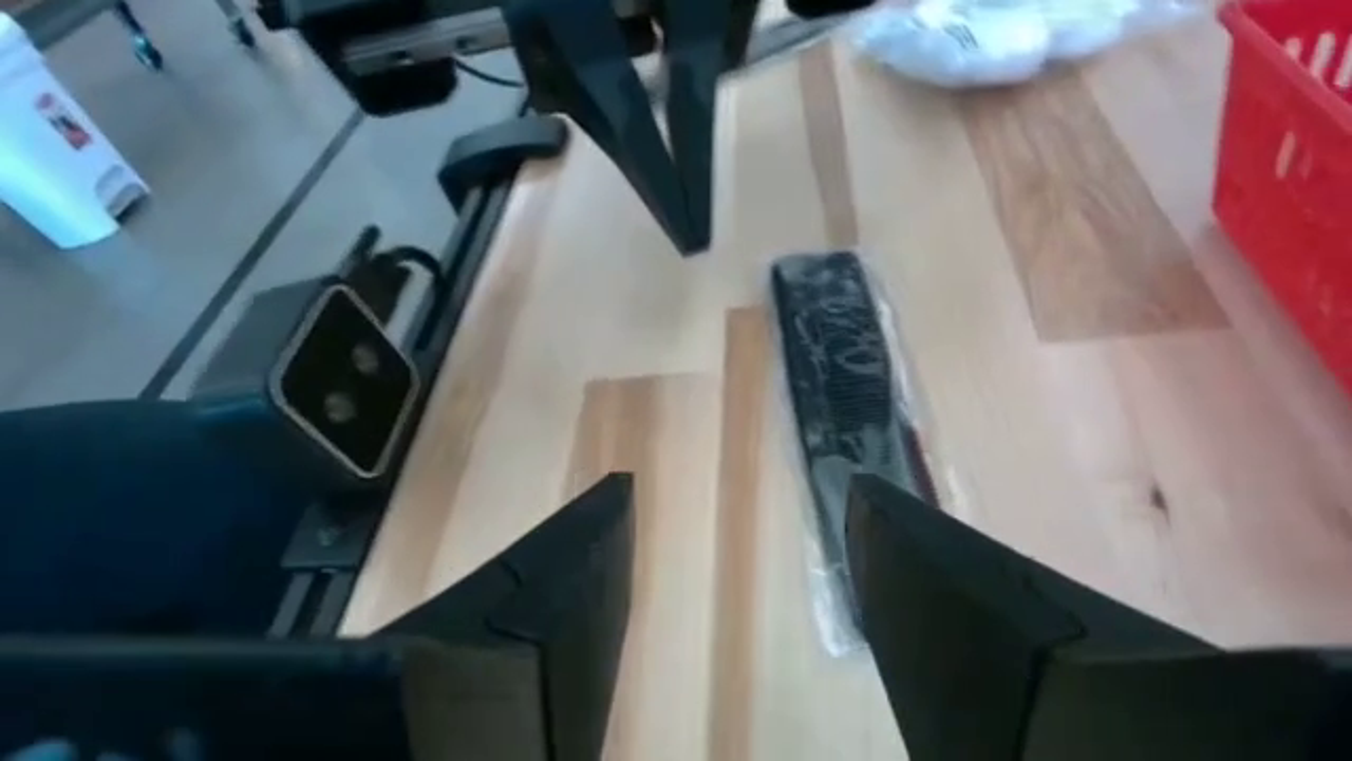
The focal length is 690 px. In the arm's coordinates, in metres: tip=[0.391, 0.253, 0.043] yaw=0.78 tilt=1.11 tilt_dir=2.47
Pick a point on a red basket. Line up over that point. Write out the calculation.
Red basket: pixel (1283, 161)
Spot straight below the gripper: (786, 636)
Error right in the picture ≈ 0.129 m
Error up in the picture ≈ 0.083 m
Picture right, in the arm's axes = (cos(yaw), sin(yaw)) = (cos(0.78), sin(0.78)) = (0.711, 0.703)
Picture up, in the arm's axes = (-sin(yaw), cos(yaw)) = (-0.703, 0.711)
Move = error right × picture right + error up × picture up = 0.129 × (0.711, 0.703) + 0.083 × (-0.703, 0.711) = (0.033, 0.150) m
New position = tip + move = (0.391, 0.253) + (0.033, 0.150) = (0.424, 0.403) m
Distance to move = √(0.033² + 0.150²) = 0.154 m
Lined up already (within 0.02 m)? 0.154 ≥ 0.02, so no
